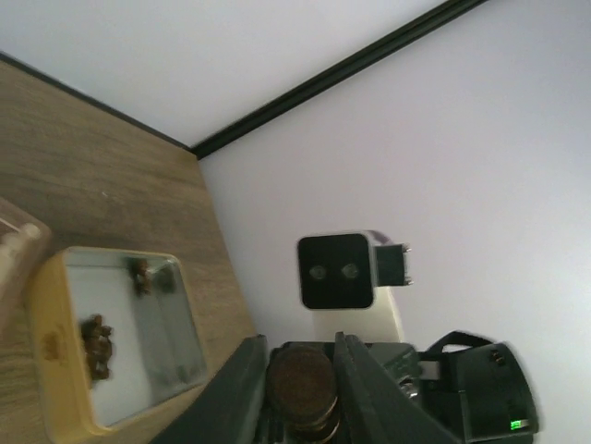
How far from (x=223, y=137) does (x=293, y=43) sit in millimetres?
285

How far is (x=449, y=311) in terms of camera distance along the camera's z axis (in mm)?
688

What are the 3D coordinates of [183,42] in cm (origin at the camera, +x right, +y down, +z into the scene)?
(-18.9, -29.7, 58.4)

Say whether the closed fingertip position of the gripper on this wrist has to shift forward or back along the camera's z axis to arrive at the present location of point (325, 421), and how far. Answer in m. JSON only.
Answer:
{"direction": "back", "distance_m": 0.017}

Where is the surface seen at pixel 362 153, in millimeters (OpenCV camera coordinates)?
(136, -155, 779)

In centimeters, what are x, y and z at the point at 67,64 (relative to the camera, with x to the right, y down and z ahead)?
(-35.2, -24.4, 54.3)

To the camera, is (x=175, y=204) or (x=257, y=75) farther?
(x=257, y=75)

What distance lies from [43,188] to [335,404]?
0.48 m

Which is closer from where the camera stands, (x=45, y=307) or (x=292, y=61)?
(x=45, y=307)

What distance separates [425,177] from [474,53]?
275mm

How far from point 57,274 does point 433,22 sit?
2.629ft

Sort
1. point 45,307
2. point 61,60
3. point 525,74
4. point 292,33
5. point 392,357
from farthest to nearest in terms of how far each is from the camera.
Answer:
point 525,74 > point 292,33 > point 61,60 > point 45,307 > point 392,357

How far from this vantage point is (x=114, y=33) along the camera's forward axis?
0.53 meters

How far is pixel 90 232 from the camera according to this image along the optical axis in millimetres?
471

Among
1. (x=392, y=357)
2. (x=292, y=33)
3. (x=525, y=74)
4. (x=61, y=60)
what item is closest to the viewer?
(x=392, y=357)

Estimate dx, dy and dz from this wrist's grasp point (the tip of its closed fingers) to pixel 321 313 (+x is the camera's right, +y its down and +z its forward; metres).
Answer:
(0.012, 0.016, 0.114)

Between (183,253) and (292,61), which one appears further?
(292,61)

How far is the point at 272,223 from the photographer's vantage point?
2.696 ft

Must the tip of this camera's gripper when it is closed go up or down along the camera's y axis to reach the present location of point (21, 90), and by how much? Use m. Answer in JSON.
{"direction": "up", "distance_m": 0.211}

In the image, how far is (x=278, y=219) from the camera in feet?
2.69

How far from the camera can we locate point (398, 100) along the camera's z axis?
76.9 cm

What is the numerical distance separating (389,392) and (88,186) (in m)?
0.55

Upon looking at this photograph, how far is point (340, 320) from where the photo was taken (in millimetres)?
207

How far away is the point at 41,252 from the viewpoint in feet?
1.21

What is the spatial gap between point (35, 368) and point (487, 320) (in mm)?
684

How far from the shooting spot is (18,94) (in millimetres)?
459

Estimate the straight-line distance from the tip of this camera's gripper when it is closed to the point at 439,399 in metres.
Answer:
0.12
